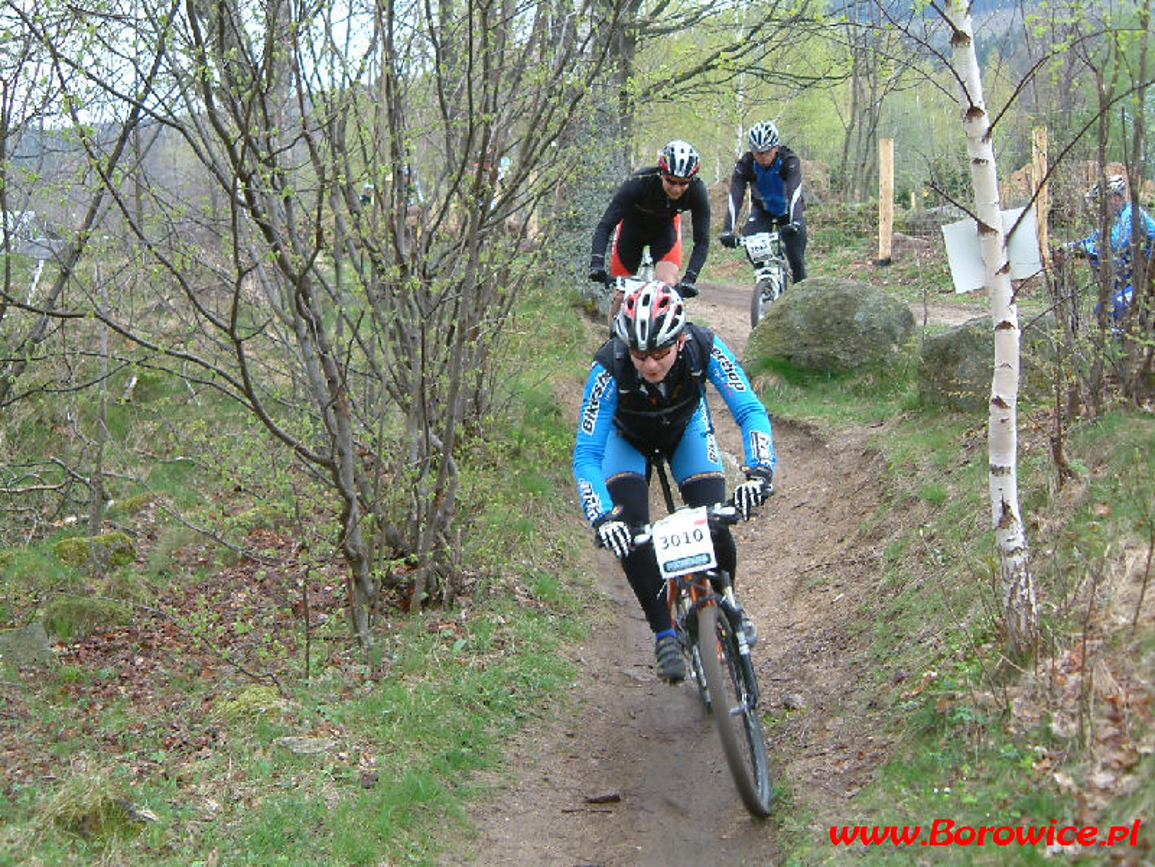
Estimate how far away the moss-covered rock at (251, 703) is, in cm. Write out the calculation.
Endpoints: (216, 712), (283, 698)
Actual span ≈ 34.8 cm
Span in the image = sqrt((283 - 216)^2 + (712 - 698)^2) = 68 px
Focal length ≈ 1080 px
Distance = focal length * actual span / span in the image = 1080 * 34.8 / 68 = 552.7 cm
